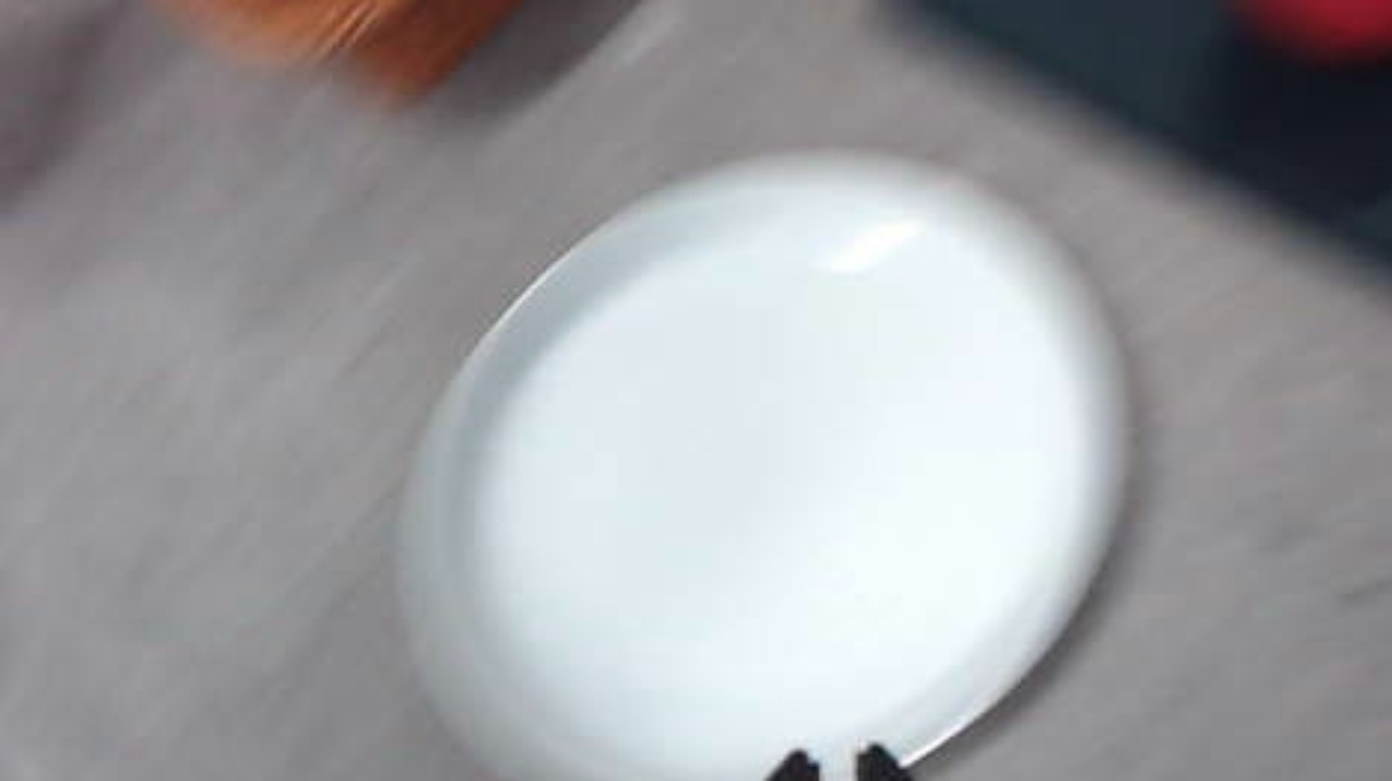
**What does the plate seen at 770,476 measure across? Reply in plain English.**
8.4 inches

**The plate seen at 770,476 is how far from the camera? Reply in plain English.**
The camera is 14.6 inches from the plate seen at 770,476.

